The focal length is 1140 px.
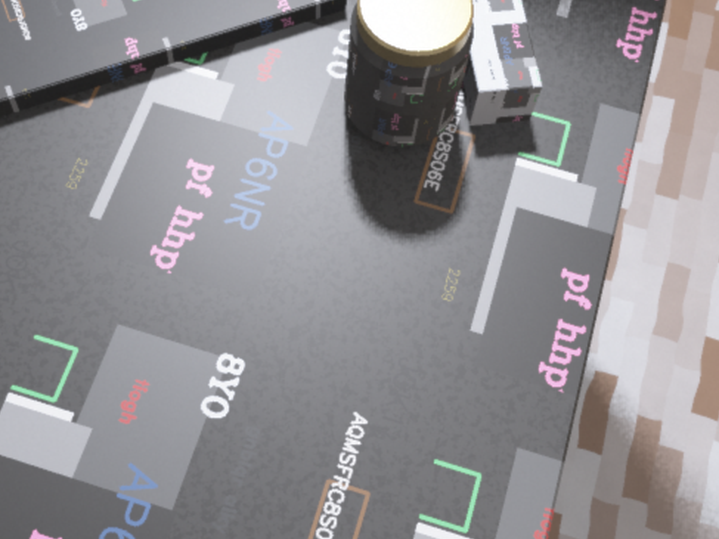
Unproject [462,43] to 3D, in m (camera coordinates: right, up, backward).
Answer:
(0.058, 0.126, -0.631)

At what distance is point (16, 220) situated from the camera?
67.3 centimetres

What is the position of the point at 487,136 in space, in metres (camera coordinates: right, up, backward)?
(0.081, 0.084, -0.716)

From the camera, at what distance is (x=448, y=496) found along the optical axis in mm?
622

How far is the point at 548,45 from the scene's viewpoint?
0.747 m

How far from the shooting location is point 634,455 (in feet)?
5.284

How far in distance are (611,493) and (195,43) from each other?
1.081m

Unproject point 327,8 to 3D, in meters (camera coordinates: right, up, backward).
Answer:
(-0.021, 0.171, -0.739)

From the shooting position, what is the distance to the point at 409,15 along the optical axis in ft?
2.054

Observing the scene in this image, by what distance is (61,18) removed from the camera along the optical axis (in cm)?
71.3

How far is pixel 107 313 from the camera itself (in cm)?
65.2

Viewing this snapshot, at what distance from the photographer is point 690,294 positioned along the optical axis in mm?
1717

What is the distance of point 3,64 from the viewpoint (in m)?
0.697
